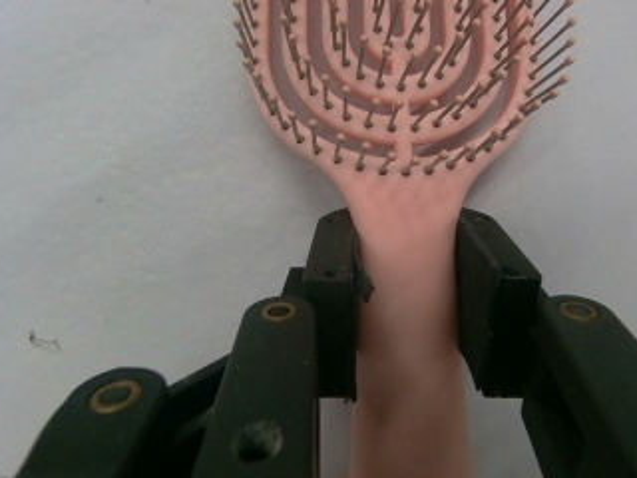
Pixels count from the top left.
> what depth is point (564, 202) at
Give it in centimeters. Digits only.
10.9
> distance camera point (92, 108)
Give it in centimeters. Digits only.
11.7
> Judging from the image, how far is point (10, 38) from point (510, 162)? Give it in centimeters. Digits only.
13.4
> i need the depth for point (239, 421)
Give it in centimeters. Digits only.
5.2
> Calculate the distance from point (239, 421) to point (564, 202). Give it in centimeters. Digits only.
9.9
> Which would the camera see as farther away: point (10, 38) or point (319, 313)?
point (10, 38)
> Camera-to-point (556, 128) range? Give it in centimeters. Digits only.
10.9
